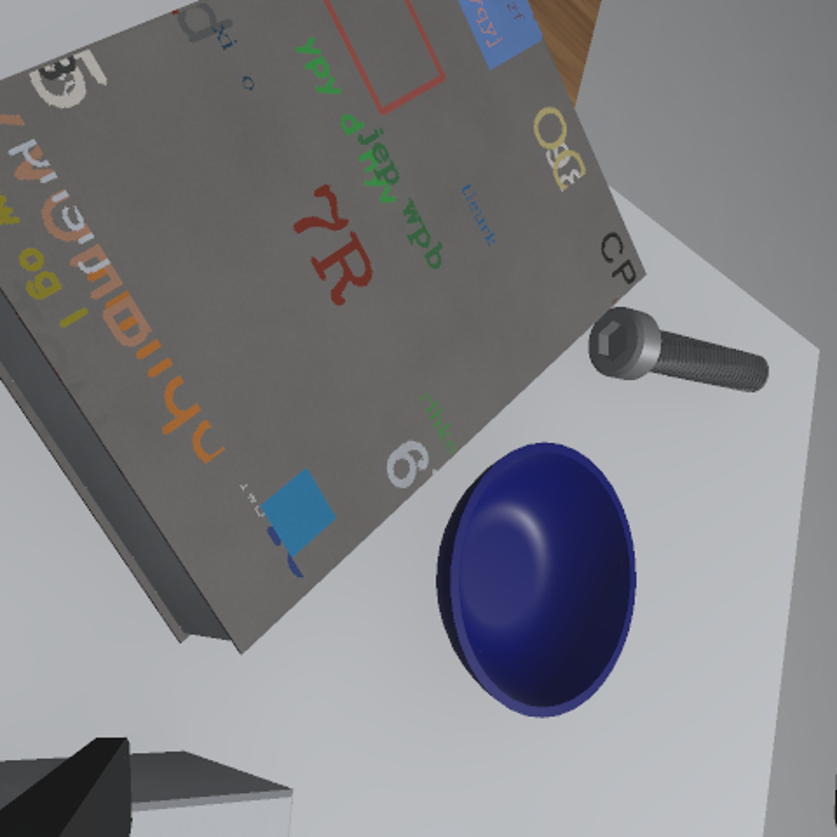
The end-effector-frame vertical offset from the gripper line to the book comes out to 2.7 inches up.
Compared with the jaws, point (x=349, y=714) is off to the left.
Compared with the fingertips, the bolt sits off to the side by 2.9 inches right.
